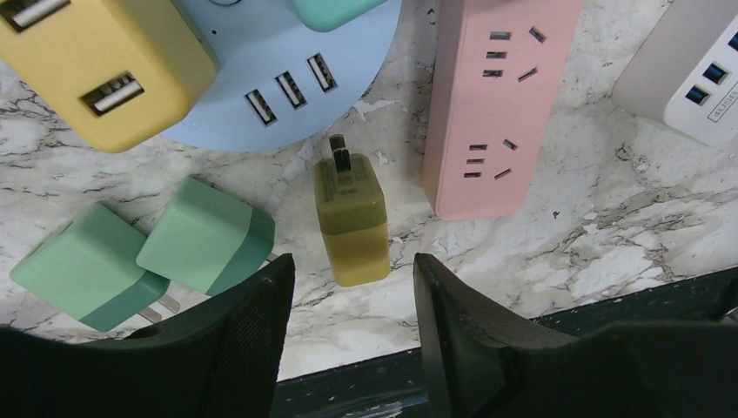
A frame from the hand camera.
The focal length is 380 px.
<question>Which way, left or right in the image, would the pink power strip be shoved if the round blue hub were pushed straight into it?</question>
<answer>right</answer>
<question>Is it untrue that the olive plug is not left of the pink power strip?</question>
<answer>yes</answer>
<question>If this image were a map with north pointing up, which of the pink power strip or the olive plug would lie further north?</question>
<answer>the pink power strip</answer>
